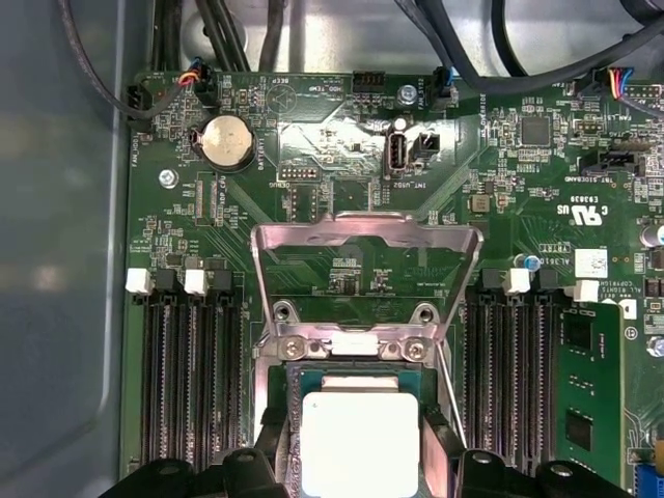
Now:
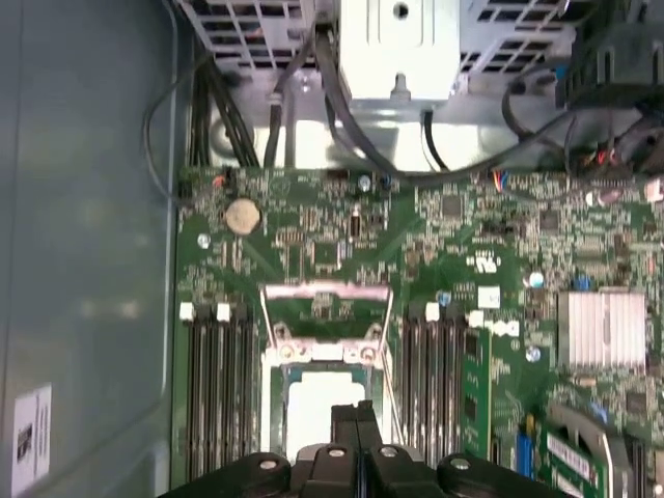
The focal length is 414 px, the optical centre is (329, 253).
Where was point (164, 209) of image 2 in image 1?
[107, 130]
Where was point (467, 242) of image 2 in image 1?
[558, 182]
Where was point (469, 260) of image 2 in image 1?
[562, 209]
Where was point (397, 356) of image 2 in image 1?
[458, 351]
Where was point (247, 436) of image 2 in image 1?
hidden
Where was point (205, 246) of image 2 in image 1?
[171, 187]
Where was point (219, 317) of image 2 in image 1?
[188, 289]
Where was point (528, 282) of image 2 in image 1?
[651, 240]
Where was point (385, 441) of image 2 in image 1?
[441, 478]
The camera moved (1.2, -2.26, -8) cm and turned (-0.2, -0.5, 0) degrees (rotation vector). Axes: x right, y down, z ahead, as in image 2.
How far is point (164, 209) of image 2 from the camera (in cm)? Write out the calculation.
In image 1: (107, 130)
Lens distortion: small
Corrected for the turn = (107, 130) rotated by (0.2, 0.5, 0) degrees = (111, 129)
Parallax in y = 129 - 209 = -80 px
Pixels from centre = 129 - 253 = -124 px
Depth = (focal length * move down - pixels from centre * move ahead) / parallax = (414 * (-2.26) - (-124) * (-8)) / (-80) = (-935.64 - 992) / (-80) = -1927.64 / (-80) = 24.1 cm
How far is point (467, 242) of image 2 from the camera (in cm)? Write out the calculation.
In image 1: (558, 182)
Lens distortion: small
Corrected for the turn = (558, 182) rotated by (0.2, 0.5, 0) degrees = (563, 180)
Parallax in x = 563 - 467 = 96 px
Pixels from centre = 563 - 329 = 234 px
Depth = (focal length * move right - pixels from centre * move ahead) / parallax = (414 * 1.2 - 234 * (-8)) / 96 = (496.8 - (-1872)) / 96 = 2368.8 / 96 = 24.7 cm
